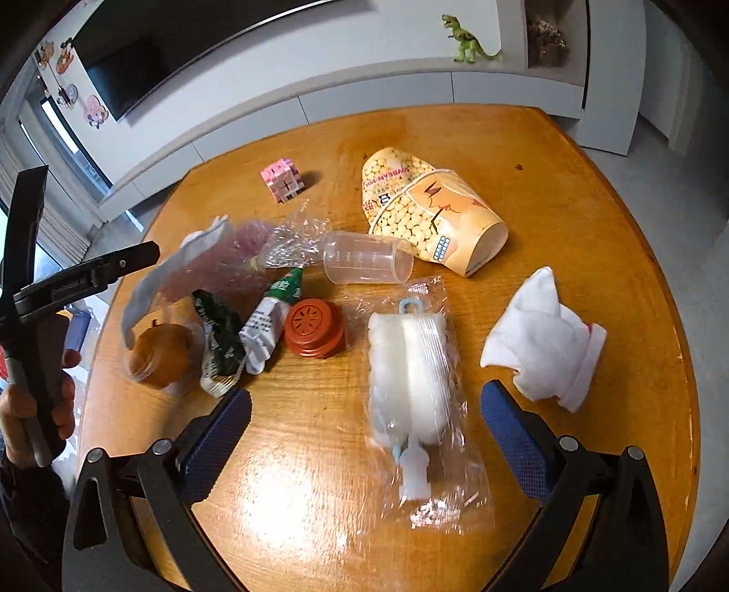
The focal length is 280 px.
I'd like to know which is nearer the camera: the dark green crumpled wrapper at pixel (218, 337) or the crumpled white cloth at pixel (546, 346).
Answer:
Looks like the crumpled white cloth.
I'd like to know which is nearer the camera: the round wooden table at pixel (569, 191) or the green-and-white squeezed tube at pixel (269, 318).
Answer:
Looks like the green-and-white squeezed tube.
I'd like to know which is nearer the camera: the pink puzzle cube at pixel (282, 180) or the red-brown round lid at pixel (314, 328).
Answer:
Looks like the red-brown round lid.
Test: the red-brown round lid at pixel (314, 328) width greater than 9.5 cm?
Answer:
no
